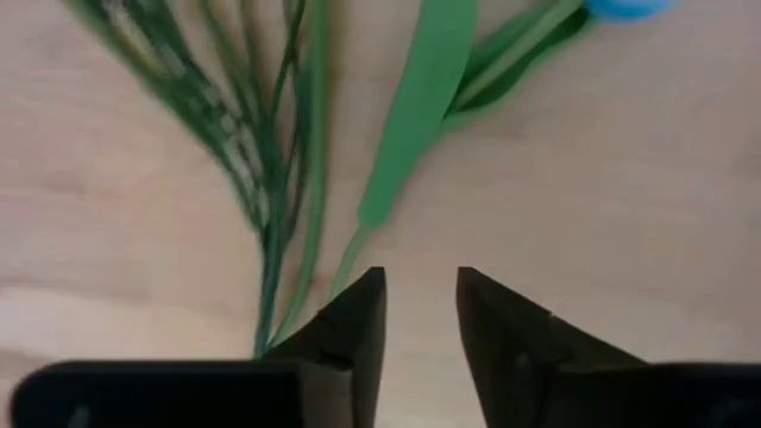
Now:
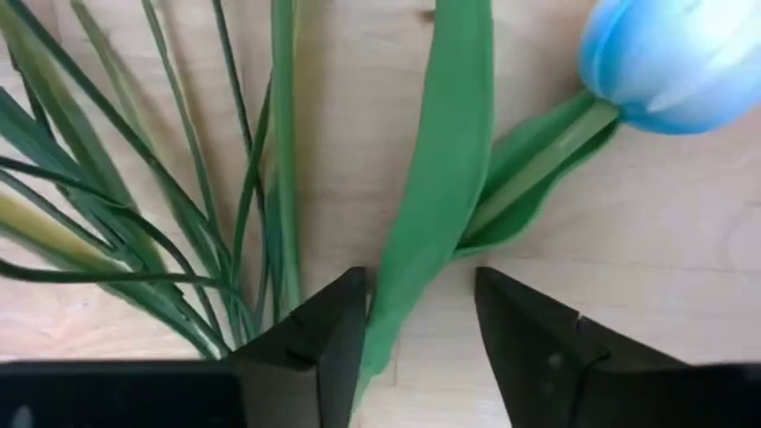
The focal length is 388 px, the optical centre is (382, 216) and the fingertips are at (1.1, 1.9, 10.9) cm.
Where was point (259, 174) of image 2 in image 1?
[296, 50]
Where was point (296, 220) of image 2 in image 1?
[324, 94]
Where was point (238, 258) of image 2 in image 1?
[273, 120]
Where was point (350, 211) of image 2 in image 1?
[368, 87]
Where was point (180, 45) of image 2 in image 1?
out of view
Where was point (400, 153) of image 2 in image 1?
[406, 35]
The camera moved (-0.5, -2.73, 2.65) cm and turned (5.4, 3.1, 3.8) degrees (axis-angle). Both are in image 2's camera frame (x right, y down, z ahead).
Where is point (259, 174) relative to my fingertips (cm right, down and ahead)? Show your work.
In image 1: (296, 50)
Lens distortion: small
Without the rotation = (296, 50) rotated by (-5.4, -3.1, -3.8) degrees = (268, 96)
Parallax in y = 96 − 174 = -78 px
Pixels from centre = 96 − 216 = -120 px
Depth = (focal length × move down − pixels from centre × move ahead) / parallax = (388 × (-2.73) − (-120) × 2.65) / (-78) = (-1059.24 − (-318)) / (-78) = -741.24 / (-78) = 9.5 cm
Right of the camera = (x − centre x) × depth / focal length = (259 − 382) × 9.5 / 388 = -3.0 cm
Down from the camera = (y − centre y) × depth / focal length = (174 − 216) × 9.5 / 388 = -1.0 cm
Offset = (right, down, depth) − fingertips = (-3.0, -1.0, 9.5) − (1.1, 1.9, 10.9) = (-4.1, -2.9, -1.4) cm
Is that point where the fingertips would close? no
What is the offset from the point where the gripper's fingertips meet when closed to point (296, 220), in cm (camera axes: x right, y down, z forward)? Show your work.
In image 1: (324, 94)
Lens distortion: small
Without the rotation = (324, 94) rotated by (-5.4, -3.1, -3.8) degrees = (297, 137)
Parallax in y = 137 − 220 = -83 px
Pixels from centre = 137 − 216 = -79 px
Depth = (focal length × move down − pixels from centre × move ahead) / parallax = (388 × (-2.73) − (-79) × 2.65) / (-83) = (-1059.24 − (-209.35)) / (-83) = -849.89 / (-83) = 10.2 cm
Right of the camera = (x − centre x) × depth / focal length = (296 − 382) × 10.2 / 388 = -2.3 cm
Down from the camera = (y − centre y) × depth / focal length = (220 − 216) × 10.2 / 388 = 0.1 cm
Offset = (right, down, depth) − fingertips = (-2.3, 0.1, 10.2) − (1.1, 1.9, 10.9) = (-3.4, -1.8, -0.7) cm
Is that point where the fingertips would close? no
